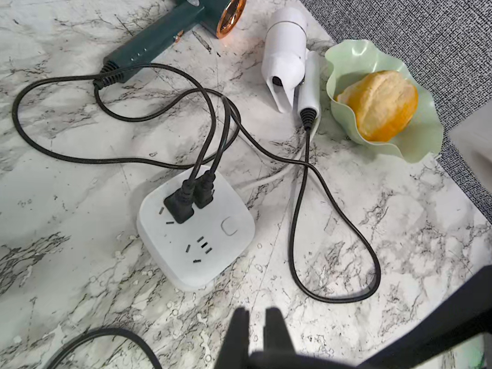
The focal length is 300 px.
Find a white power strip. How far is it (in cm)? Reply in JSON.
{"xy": [194, 249], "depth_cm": 27.8}
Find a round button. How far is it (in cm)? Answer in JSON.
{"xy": [230, 226], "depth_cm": 30.3}
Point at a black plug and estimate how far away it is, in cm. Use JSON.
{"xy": [203, 194], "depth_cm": 28.8}
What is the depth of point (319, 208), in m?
0.395
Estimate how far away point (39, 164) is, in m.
0.287
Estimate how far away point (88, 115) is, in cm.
33.0
